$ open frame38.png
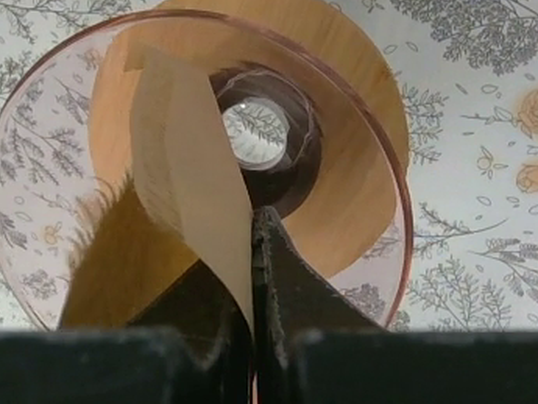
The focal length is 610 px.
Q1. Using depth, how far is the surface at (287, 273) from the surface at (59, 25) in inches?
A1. 12.6

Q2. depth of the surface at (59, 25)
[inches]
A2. 14.4

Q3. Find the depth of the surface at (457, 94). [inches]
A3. 13.6

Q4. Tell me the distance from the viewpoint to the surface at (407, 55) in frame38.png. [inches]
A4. 13.5

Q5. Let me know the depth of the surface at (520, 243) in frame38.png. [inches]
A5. 14.7

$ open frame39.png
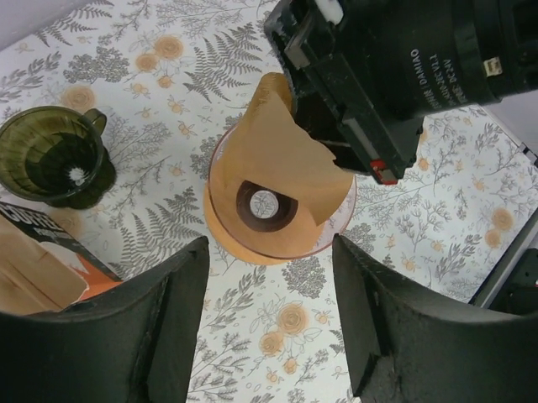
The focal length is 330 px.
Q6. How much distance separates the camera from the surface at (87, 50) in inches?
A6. 18.0

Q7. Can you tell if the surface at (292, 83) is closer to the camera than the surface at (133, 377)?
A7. No.

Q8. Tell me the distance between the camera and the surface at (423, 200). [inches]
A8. 20.4

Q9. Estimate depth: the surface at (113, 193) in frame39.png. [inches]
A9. 16.8

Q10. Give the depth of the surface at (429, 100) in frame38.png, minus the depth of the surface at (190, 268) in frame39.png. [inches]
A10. 9.1

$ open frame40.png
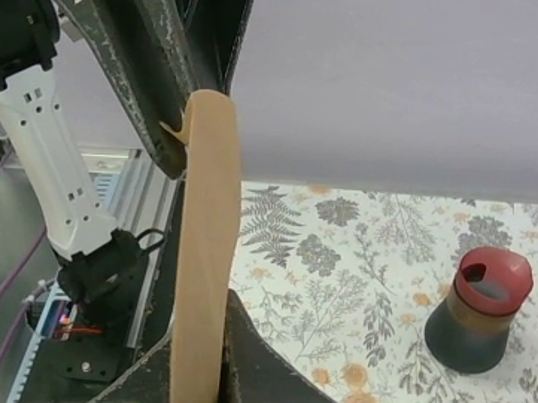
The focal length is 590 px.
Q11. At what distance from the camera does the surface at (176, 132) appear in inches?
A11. 6.3

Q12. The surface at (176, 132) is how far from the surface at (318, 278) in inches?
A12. 24.5

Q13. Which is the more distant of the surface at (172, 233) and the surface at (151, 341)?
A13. surface at (172, 233)

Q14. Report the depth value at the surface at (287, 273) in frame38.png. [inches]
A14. 4.0

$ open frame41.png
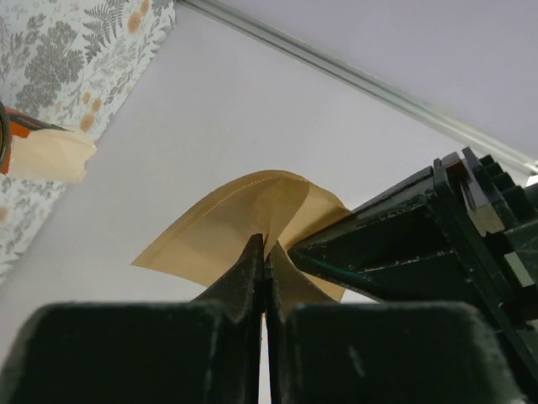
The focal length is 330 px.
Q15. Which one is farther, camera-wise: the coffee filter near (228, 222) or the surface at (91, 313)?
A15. coffee filter near (228, 222)

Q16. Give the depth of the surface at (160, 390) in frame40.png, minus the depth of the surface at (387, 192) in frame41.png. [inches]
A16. -3.1

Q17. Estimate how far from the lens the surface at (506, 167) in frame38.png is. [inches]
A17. 14.1

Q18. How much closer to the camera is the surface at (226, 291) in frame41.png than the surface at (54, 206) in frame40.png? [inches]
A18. 18.4

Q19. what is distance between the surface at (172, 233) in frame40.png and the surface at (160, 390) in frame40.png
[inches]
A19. 29.1

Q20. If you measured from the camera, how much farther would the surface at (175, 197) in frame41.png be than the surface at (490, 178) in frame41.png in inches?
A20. 23.1

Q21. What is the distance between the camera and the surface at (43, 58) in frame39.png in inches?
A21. 17.5

